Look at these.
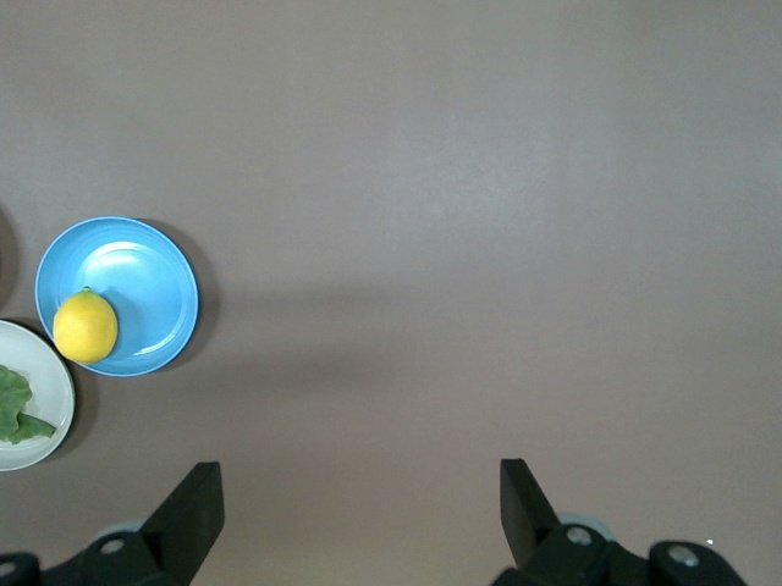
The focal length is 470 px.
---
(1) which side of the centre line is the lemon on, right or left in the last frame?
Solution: Left.
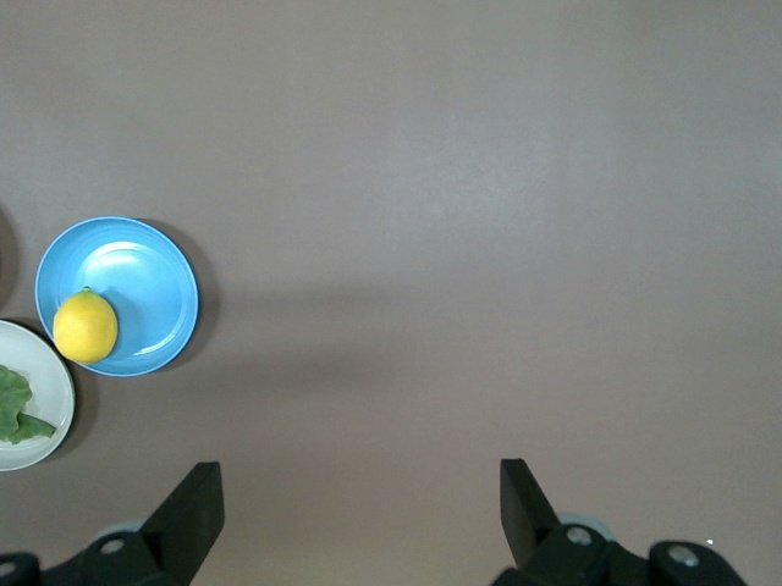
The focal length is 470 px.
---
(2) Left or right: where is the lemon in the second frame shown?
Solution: Left.
